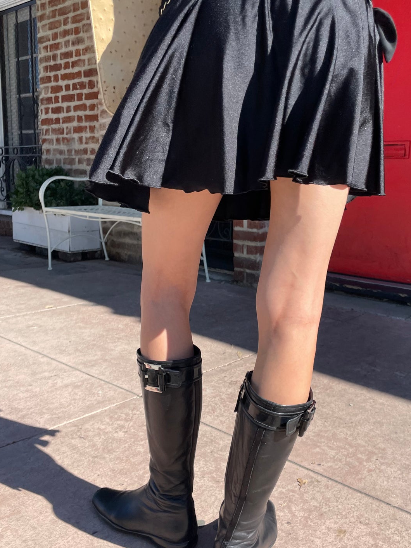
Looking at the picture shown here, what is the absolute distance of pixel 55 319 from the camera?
3472 millimetres

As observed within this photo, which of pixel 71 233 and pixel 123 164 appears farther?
pixel 71 233

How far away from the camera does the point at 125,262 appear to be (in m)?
5.39

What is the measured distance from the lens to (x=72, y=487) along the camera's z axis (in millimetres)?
1728

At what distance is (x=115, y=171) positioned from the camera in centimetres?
114

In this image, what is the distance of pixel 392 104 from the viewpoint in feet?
12.2

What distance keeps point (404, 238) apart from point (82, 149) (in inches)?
125

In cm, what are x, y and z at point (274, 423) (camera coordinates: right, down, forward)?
(14, 30, 120)

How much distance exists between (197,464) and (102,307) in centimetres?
206

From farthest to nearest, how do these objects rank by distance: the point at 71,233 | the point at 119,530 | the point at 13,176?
the point at 13,176 > the point at 71,233 > the point at 119,530

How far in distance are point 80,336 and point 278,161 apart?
226 centimetres

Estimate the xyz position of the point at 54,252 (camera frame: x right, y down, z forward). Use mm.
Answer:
(-1442, -200, 5760)

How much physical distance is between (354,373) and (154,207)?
166cm

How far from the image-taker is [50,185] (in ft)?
17.9

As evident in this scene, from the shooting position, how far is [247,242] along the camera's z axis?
14.0 ft

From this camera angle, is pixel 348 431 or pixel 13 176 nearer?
pixel 348 431

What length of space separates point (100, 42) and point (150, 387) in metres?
0.80

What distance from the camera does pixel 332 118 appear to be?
3.62ft

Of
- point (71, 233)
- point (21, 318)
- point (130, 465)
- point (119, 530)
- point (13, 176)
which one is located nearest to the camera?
point (119, 530)

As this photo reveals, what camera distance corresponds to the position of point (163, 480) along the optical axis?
142 centimetres

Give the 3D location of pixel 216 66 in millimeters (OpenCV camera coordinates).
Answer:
(21, -377, 1098)

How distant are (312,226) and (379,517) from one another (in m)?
0.91

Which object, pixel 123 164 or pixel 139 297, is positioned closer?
pixel 123 164
